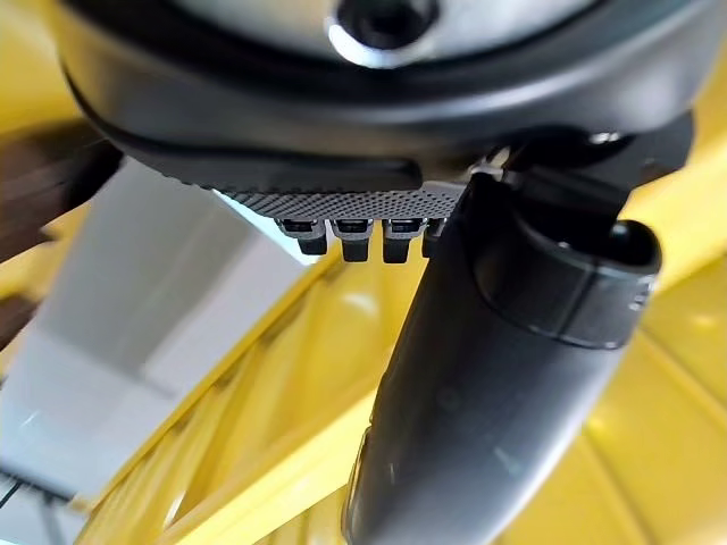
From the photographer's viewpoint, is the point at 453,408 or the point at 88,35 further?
the point at 453,408

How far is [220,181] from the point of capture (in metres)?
0.064

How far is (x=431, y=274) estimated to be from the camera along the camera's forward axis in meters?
0.066

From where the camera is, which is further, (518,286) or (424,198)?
(424,198)

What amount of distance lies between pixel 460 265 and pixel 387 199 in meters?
0.034

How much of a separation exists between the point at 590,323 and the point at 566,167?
23 mm

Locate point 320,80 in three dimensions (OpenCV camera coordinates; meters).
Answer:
(-0.008, -0.028, 0.046)

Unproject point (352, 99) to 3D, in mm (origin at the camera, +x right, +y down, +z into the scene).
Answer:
(-4, -26, 47)

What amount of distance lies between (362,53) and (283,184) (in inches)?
1.09

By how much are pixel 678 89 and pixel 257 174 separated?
6.3 centimetres

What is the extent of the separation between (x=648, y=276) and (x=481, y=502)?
2.16 inches

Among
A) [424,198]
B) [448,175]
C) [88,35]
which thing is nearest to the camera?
[88,35]

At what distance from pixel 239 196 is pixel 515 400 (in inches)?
2.87

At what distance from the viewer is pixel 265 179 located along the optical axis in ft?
0.205

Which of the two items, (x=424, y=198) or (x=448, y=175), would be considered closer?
(x=448, y=175)

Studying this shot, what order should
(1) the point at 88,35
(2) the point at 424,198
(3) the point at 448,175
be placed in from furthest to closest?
(2) the point at 424,198 → (3) the point at 448,175 → (1) the point at 88,35

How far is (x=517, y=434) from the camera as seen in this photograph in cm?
6.2

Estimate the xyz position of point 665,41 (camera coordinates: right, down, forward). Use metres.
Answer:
(0.032, -0.027, 0.037)

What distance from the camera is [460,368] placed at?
0.197 feet

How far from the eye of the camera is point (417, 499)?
0.246ft

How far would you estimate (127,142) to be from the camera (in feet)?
0.187

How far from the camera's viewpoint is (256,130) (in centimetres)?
5.1

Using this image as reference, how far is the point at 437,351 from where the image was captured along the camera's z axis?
0.206 ft
